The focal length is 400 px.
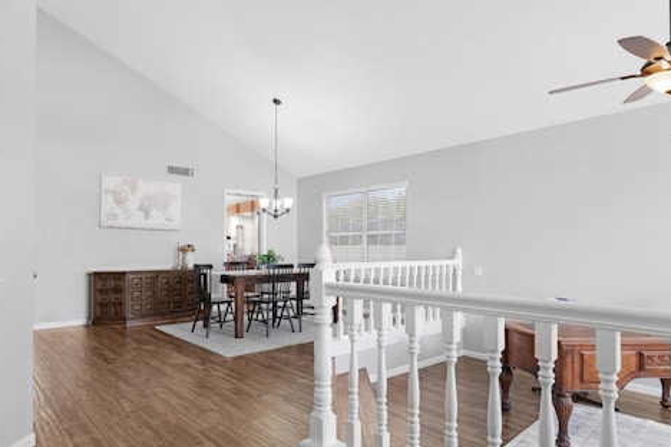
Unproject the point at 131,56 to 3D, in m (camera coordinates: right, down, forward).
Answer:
(-3.20, -2.60, 5.92)

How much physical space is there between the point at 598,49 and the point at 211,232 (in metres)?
5.82

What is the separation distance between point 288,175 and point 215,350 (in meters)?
4.51

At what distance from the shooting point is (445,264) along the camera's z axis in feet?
16.6

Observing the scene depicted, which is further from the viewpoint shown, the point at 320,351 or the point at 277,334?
the point at 277,334

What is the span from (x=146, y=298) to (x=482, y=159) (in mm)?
5081

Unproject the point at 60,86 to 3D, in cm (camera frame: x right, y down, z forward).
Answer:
(-402, -200, 542)

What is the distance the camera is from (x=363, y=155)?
6.45m

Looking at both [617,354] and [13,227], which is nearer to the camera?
[617,354]

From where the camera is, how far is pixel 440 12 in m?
3.60

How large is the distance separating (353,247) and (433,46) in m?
3.76

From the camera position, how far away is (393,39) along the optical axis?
403 centimetres

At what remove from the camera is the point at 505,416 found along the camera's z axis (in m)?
3.15

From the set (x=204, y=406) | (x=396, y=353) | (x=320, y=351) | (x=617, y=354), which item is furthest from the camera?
(x=396, y=353)

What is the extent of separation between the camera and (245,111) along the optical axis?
6388 millimetres

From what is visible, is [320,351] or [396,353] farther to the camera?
[396,353]

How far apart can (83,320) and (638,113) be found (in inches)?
283

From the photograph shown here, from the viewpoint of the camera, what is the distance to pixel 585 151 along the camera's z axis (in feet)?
14.7

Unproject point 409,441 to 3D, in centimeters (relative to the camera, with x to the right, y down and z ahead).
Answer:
(28, 85, 155)

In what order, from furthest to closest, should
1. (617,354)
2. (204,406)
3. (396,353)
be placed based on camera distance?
(396,353), (204,406), (617,354)

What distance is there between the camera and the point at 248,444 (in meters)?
2.25

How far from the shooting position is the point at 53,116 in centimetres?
532

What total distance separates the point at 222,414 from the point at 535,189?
407 centimetres
